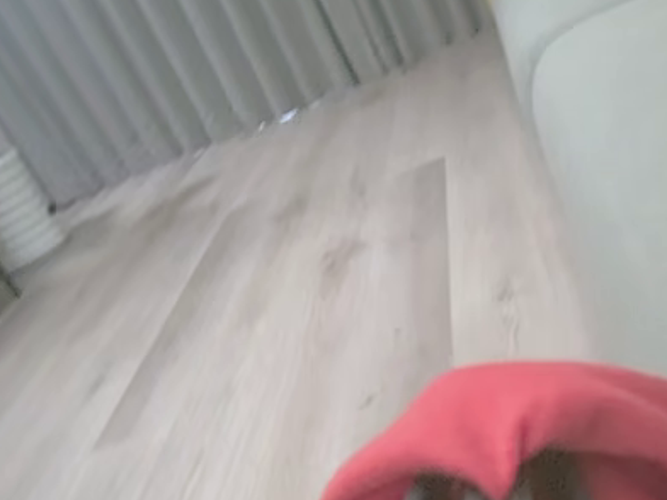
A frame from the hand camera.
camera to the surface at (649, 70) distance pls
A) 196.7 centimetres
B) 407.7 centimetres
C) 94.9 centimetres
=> C
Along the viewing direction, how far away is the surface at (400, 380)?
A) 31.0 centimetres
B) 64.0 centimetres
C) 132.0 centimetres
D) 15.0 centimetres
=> C
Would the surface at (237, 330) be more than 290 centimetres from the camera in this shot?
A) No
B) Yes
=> A
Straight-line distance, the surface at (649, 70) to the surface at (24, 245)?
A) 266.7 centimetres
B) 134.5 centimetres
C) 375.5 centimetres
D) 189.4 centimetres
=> A
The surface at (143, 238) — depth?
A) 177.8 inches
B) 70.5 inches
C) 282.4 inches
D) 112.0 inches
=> D
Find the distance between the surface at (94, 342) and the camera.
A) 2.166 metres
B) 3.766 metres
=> A
